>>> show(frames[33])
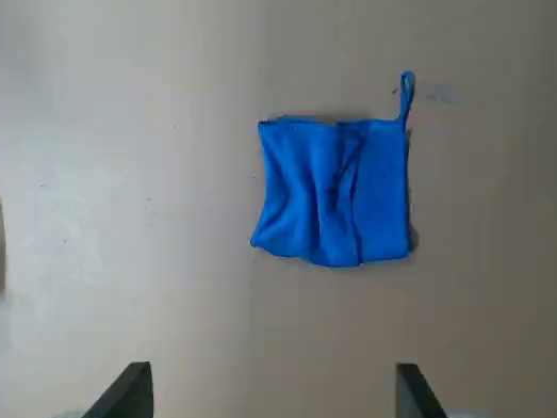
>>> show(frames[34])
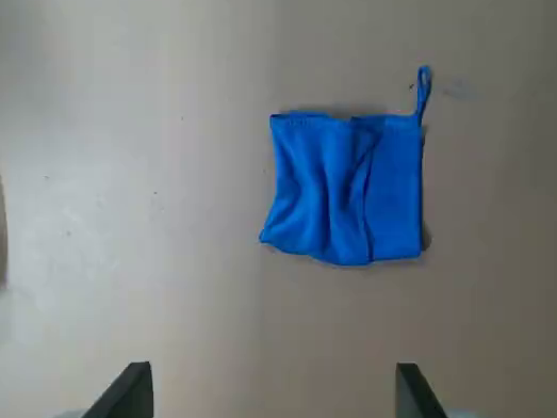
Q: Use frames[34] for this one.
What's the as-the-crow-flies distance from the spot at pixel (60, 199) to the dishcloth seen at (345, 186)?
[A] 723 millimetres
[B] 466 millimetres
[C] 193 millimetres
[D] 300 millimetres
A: D
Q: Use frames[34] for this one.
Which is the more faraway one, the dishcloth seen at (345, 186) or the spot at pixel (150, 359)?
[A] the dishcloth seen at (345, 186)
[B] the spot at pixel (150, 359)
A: B
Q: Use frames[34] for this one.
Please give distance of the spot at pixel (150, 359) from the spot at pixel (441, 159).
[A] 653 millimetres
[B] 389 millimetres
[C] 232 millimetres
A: B
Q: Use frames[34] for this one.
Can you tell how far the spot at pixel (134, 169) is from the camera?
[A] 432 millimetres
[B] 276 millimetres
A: A
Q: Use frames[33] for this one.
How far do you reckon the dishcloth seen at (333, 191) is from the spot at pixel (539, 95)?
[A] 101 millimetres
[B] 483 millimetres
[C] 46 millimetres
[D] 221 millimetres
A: D
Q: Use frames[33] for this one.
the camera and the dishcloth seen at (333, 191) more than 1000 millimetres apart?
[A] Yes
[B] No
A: B
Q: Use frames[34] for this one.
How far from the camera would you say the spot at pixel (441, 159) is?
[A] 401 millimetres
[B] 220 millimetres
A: A
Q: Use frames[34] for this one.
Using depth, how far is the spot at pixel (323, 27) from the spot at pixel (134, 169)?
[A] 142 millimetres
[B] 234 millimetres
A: B
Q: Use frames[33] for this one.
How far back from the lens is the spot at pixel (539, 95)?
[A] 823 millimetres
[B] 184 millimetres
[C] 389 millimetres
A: C
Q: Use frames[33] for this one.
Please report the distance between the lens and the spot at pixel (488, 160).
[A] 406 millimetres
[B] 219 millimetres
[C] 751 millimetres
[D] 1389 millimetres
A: A
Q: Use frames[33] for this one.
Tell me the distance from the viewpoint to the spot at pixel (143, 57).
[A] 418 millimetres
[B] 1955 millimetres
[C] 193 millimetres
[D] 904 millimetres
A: A
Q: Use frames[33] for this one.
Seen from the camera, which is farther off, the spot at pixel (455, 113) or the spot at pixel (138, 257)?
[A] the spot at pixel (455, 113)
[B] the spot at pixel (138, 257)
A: B
